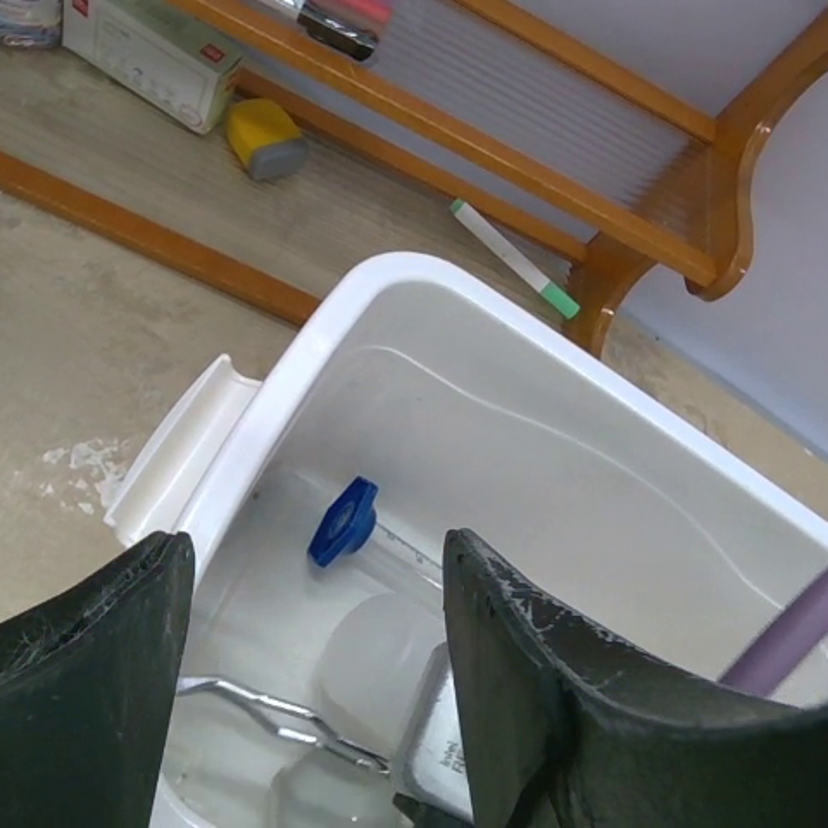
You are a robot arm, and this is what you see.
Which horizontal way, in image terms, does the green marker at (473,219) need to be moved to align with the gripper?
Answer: left
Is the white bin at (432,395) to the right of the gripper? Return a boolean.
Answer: true
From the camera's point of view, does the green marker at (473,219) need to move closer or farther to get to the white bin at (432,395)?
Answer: closer
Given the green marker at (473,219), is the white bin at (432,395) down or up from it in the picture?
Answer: down
